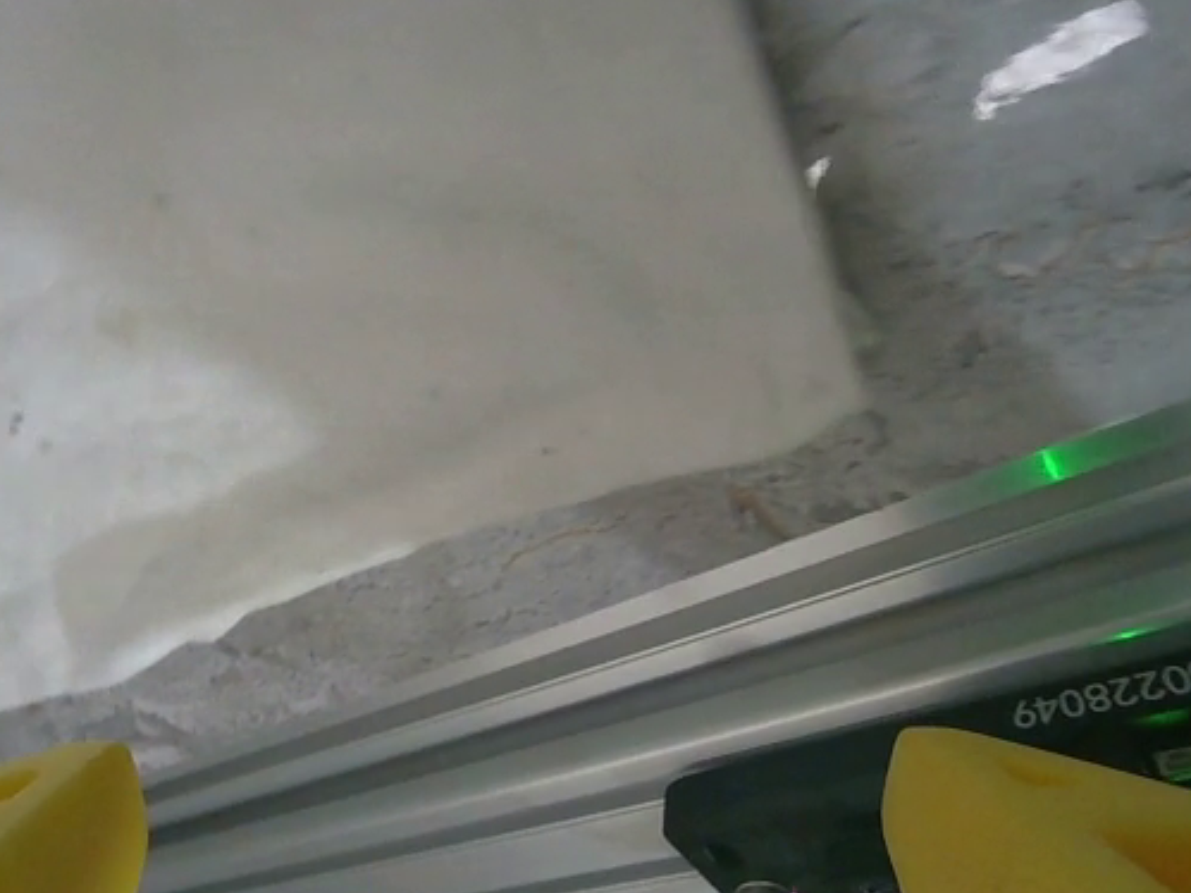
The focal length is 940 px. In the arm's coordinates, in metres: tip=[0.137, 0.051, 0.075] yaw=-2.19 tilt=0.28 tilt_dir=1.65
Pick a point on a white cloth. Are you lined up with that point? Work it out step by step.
White cloth: pixel (232, 230)
Spot straight below the gripper: (602, 403)
Offset right in the image: about -0.057 m
Offset up in the image: about 0.026 m
Image right, in the arm's axes = (cos(yaw), sin(yaw)) = (cos(-2.19), sin(-2.19)) = (-0.580, -0.814)
Image up, in the arm's axes = (-sin(yaw), cos(yaw)) = (0.814, -0.580)
Move = offset right * image right + offset up * image up = -0.057 * (-0.580, -0.814) + 0.026 * (0.814, -0.580) = (0.054, 0.031) m
Goal = tip + move = (0.137, 0.051) + (0.054, 0.031) = (0.191, 0.082) m
Distance to move = sqrt(0.054^2 + 0.031^2) = 0.062 m
Lined up (within 0.02 m)? 0.062 >= 0.02, so no
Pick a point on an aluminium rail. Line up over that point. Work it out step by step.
Aluminium rail: pixel (445, 832)
Spot straight below the gripper: (602, 403)
Offset right in the image: about -0.034 m
Offset up in the image: about -0.140 m
Image right, in the arm's axes = (cos(yaw), sin(yaw)) = (cos(-2.19), sin(-2.19)) = (-0.580, -0.814)
Image up, in the arm's axes = (-sin(yaw), cos(yaw)) = (0.814, -0.580)
Move = offset right * image right + offset up * image up = -0.034 * (-0.580, -0.814) + (-0.140) * (0.814, -0.580) = (-0.094, 0.109) m
Goal = tip + move = (0.137, 0.051) + (-0.094, 0.109) = (0.043, 0.160) m
Distance to move = sqrt((-0.094)^2 + 0.109^2) = 0.144 m
Lined up before the move (within 0.02 m)? 0.144 >= 0.02, so no
